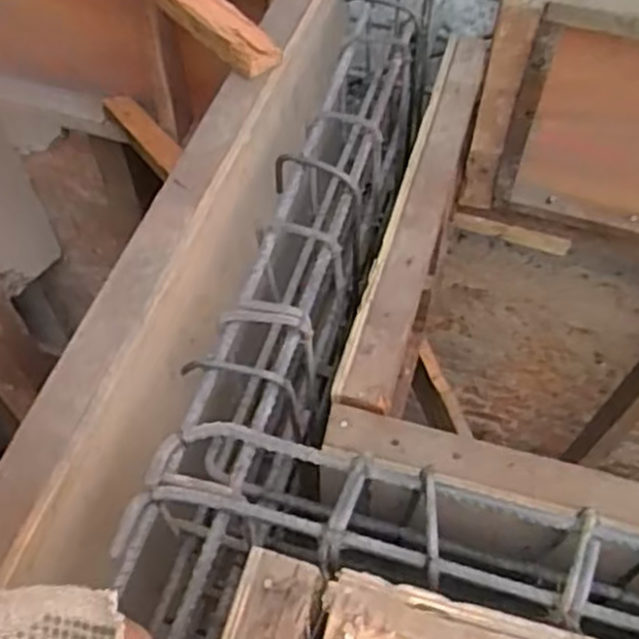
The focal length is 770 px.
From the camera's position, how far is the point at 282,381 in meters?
0.679

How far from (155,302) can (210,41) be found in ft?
1.051

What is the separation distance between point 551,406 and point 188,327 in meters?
1.560

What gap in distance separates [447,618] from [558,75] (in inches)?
29.11

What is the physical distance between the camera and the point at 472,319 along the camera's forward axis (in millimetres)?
1923

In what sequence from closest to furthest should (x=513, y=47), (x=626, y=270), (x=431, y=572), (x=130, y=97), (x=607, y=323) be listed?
(x=431, y=572)
(x=513, y=47)
(x=130, y=97)
(x=626, y=270)
(x=607, y=323)

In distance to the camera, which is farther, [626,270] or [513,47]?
[626,270]

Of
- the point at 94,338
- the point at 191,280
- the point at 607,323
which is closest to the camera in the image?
the point at 94,338

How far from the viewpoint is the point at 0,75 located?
4.540ft

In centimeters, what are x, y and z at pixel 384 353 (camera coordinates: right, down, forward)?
(6.4, 3.3, 75.4)

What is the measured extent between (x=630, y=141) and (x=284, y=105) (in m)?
0.519

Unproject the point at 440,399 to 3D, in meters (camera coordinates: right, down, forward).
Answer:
(0.186, 0.122, 1.174)

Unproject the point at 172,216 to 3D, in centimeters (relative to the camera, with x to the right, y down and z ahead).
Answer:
(-13.8, -9.7, 72.8)

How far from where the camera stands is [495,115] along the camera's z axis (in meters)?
1.078

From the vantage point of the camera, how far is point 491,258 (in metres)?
1.727

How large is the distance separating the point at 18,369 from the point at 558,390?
1.464m

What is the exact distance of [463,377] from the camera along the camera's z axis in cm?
212.8

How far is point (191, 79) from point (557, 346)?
115.3 centimetres

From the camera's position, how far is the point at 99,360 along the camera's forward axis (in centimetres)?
63.3

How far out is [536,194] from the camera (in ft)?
3.888

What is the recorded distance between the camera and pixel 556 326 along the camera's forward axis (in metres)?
1.835

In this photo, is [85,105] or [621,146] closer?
[621,146]

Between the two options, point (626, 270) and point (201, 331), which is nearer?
point (201, 331)
